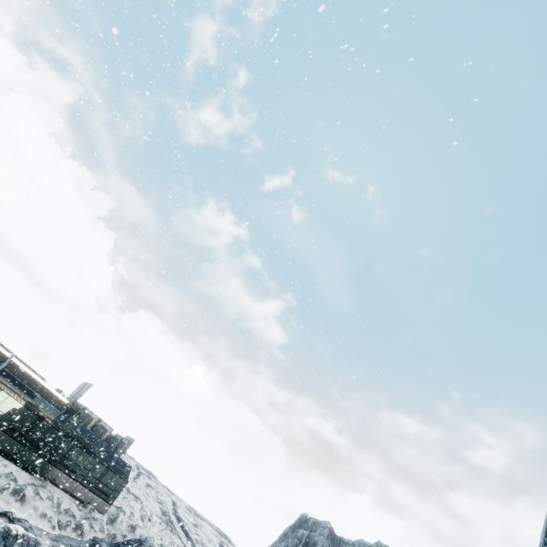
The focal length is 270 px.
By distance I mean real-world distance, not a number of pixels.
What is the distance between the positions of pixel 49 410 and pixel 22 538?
15.9m

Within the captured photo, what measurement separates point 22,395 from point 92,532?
441 inches

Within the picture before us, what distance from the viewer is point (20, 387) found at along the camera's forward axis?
25.5 meters

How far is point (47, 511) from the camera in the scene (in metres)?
17.5

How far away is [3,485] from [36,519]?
2864mm

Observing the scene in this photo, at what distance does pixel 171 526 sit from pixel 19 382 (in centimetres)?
2695

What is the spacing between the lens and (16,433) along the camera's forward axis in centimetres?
2003

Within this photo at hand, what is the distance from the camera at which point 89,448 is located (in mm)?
22500

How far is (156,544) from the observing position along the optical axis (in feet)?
85.1

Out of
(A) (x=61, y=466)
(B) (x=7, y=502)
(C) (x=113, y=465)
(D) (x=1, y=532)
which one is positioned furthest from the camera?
(C) (x=113, y=465)

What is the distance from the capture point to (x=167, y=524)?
35.3 m

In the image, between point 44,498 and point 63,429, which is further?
point 63,429

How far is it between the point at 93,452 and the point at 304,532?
24.0 meters

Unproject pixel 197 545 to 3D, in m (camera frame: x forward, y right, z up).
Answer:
(36.97, -10.34, -36.80)

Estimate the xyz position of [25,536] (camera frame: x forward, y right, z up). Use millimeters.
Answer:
(9609, -8724, -9234)

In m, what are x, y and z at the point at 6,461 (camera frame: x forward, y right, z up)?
(19.19, -18.74, -13.16)

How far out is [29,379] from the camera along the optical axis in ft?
75.0

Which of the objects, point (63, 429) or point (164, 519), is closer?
point (63, 429)

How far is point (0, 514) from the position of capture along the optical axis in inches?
528

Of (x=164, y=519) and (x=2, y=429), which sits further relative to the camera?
(x=164, y=519)

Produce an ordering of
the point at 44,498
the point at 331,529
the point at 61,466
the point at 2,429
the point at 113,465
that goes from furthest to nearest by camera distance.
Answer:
the point at 331,529
the point at 113,465
the point at 61,466
the point at 2,429
the point at 44,498

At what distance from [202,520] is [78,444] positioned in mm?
44586

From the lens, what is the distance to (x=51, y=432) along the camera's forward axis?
2141cm
